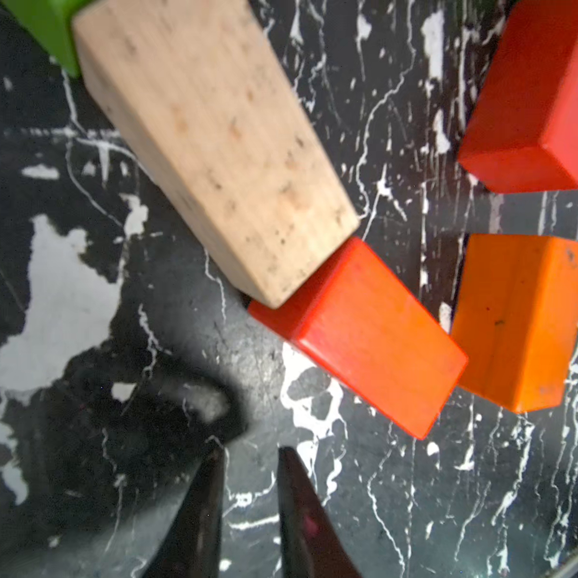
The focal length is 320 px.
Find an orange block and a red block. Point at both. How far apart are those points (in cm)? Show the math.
Orange block: at (354, 318), depth ≈ 7.9 cm
Red block: at (566, 49), depth ≈ 9.7 cm
Gap in the image plane ≈ 10.2 cm
Depth gap = 9.7 − 7.9 = 1.8 cm
Straight-line distance = √(gap in the image plane² + depth gap²) = √(10.2² + 1.8²) = 10.4 cm
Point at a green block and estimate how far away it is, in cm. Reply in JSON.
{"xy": [43, 19], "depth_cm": 5.7}
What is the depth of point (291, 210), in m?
0.068
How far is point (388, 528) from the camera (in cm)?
14.2
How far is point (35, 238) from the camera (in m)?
0.076
